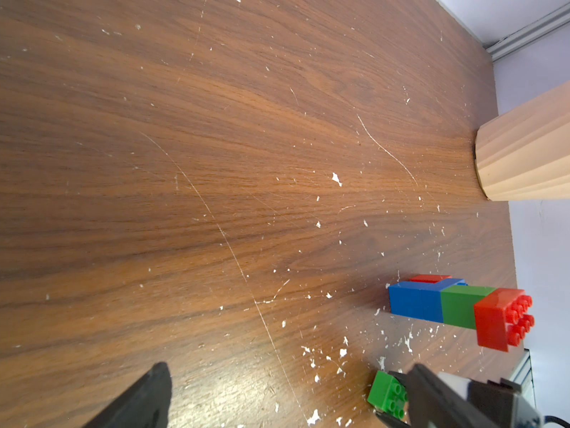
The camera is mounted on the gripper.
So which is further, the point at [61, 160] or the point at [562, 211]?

point at [562, 211]

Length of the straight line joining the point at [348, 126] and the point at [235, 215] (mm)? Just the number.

172

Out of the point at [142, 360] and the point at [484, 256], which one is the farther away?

point at [484, 256]

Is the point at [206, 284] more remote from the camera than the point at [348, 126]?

no

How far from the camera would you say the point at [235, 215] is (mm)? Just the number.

189

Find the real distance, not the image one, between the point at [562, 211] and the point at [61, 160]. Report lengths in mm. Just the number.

860

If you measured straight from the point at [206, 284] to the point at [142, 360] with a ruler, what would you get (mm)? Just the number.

55

